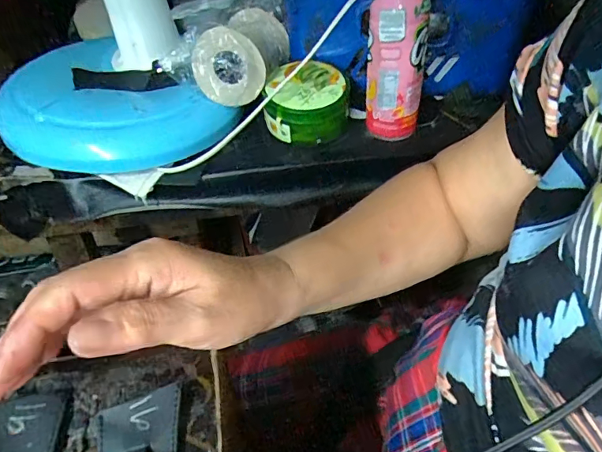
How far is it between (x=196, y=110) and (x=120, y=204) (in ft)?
0.456

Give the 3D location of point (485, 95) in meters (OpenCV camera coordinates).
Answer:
(0.236, -0.167, 0.579)

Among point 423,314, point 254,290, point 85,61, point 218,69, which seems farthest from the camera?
point 85,61

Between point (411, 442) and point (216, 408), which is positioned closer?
point (216, 408)

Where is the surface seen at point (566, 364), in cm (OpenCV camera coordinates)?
(12.1, 6.3, 20.4)

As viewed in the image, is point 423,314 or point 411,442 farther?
point 423,314

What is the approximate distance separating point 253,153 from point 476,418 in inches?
14.96

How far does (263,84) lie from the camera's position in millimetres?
536

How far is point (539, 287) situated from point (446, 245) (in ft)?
0.468

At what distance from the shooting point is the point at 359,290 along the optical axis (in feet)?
1.061

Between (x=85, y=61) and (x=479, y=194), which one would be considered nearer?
(x=479, y=194)

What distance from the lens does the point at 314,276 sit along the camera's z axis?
27.4 cm

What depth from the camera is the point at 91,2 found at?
31.15 inches

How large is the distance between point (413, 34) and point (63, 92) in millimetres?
399

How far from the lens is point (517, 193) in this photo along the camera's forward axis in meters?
0.291

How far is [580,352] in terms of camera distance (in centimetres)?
19.8

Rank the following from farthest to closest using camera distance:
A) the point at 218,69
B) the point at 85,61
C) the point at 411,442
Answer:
the point at 85,61 > the point at 218,69 > the point at 411,442

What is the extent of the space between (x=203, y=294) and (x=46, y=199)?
1.365ft

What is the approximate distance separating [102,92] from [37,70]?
0.378 feet

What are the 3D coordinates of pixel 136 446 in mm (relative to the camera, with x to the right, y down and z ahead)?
(-77, 103, 220)

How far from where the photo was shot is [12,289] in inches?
32.48

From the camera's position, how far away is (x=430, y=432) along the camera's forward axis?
300 mm

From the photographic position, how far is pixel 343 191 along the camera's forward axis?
565mm
